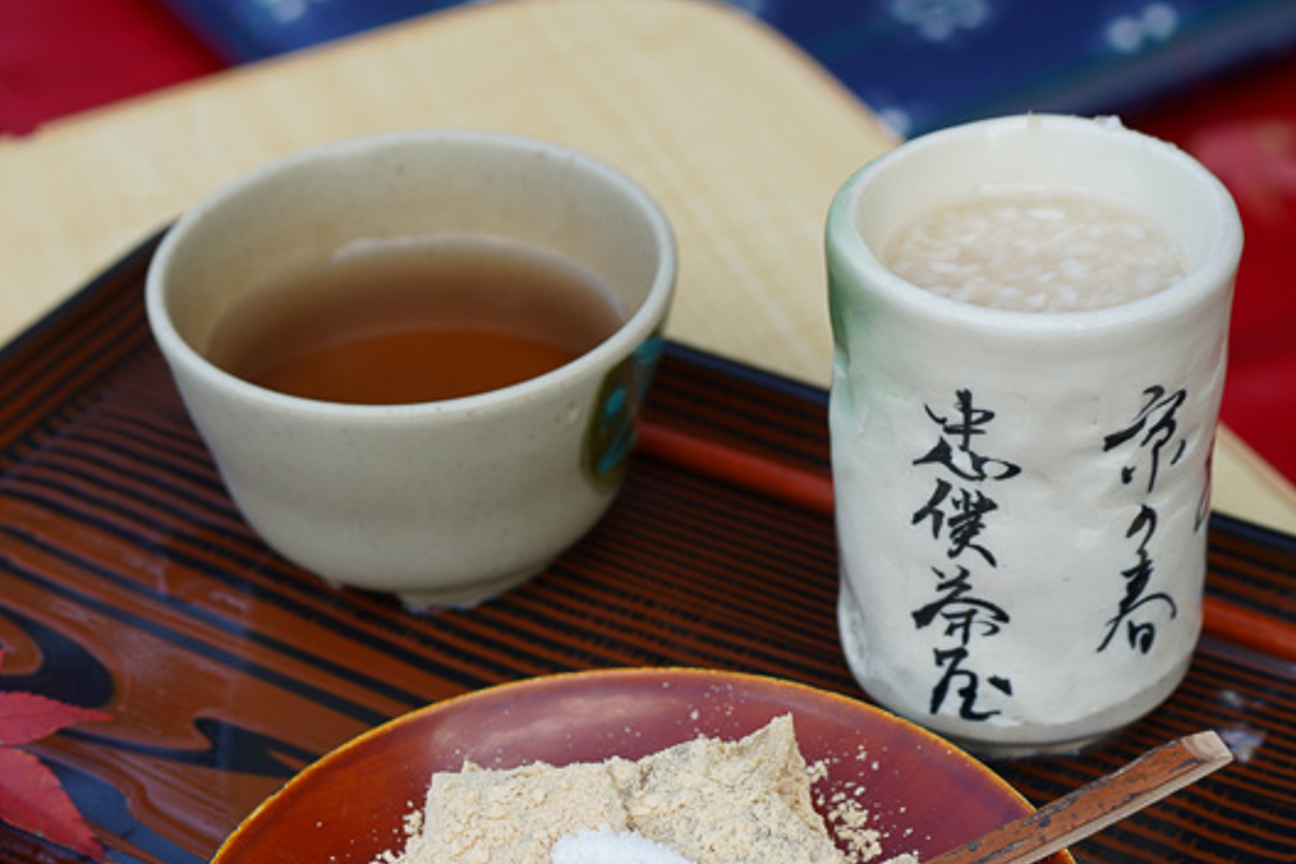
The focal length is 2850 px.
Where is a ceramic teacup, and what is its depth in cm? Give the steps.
Location: (1027, 425)
Edges: (1012, 749), (1041, 116)
Apparent span = sqrt((1041 - 1012)^2 + (749 - 116)^2) = 634 px
Actual span ≈ 10.6 cm
Distance = focal length * actual span / apparent span = 2850 * 10.6 / 634 = 47.6 cm
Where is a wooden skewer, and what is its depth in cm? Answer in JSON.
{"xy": [1076, 816], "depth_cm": 45.8}
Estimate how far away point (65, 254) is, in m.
0.66
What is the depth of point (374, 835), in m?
0.48
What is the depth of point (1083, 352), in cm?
44.6
